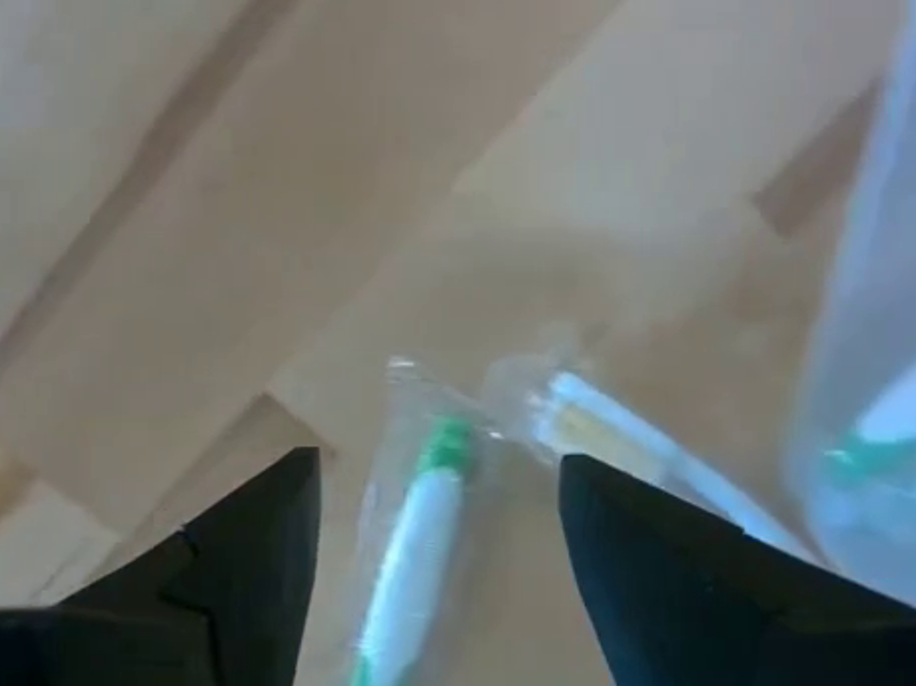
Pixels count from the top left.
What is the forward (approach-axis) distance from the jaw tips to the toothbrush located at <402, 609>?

Around 0.9 inches to go.

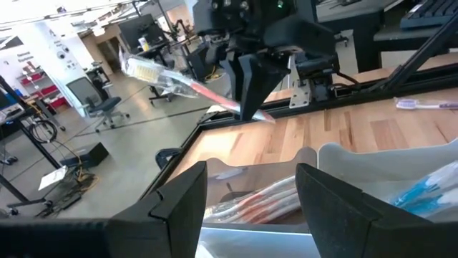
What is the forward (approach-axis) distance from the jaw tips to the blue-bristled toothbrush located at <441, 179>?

Around 5.3 inches to go.

